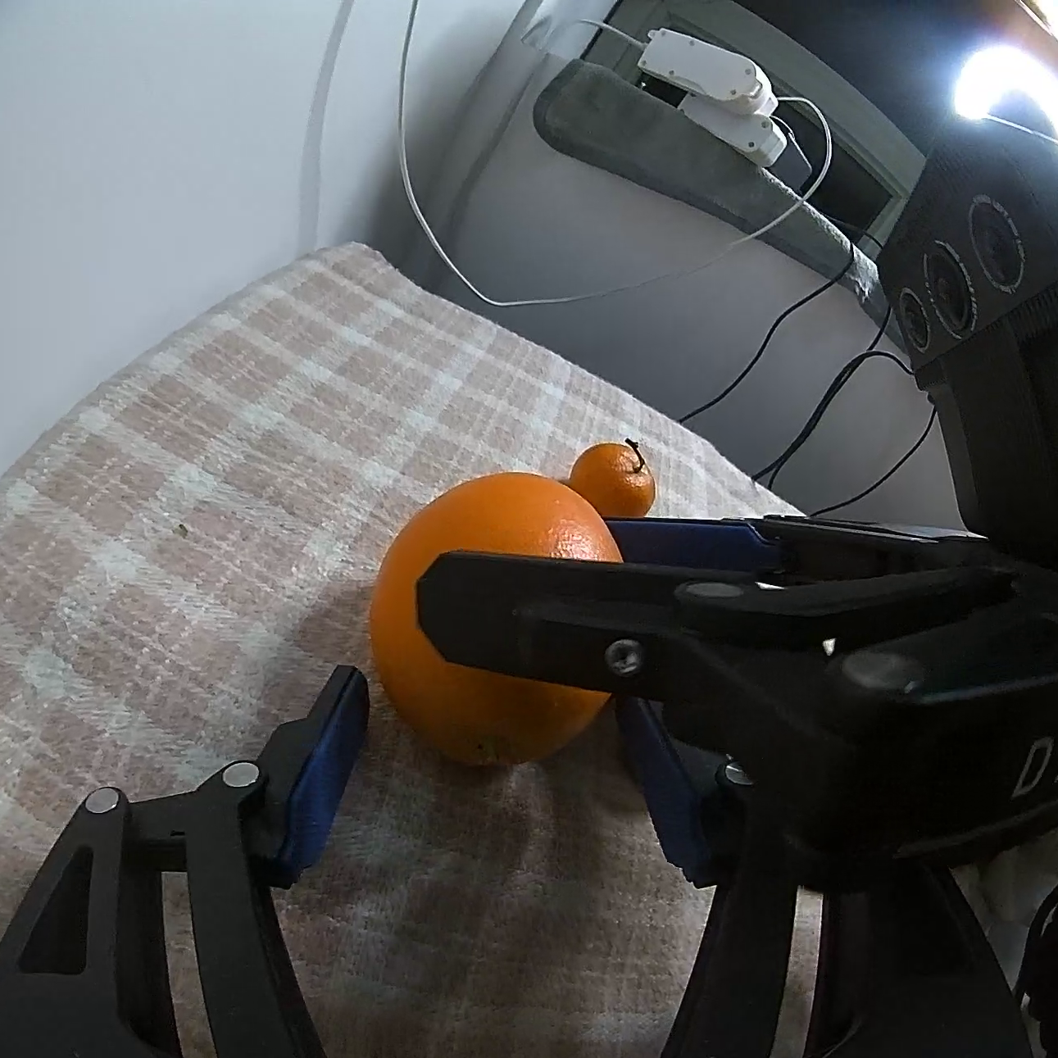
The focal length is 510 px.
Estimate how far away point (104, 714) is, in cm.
8.8
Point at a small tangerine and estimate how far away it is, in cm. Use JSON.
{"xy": [615, 480], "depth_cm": 19.2}
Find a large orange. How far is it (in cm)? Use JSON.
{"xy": [489, 518], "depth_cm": 11.1}
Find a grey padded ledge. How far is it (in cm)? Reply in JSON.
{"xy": [708, 165], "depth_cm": 28.8}
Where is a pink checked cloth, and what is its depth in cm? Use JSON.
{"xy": [175, 509], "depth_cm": 12.9}
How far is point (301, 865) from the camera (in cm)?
6.2
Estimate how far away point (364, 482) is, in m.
0.169
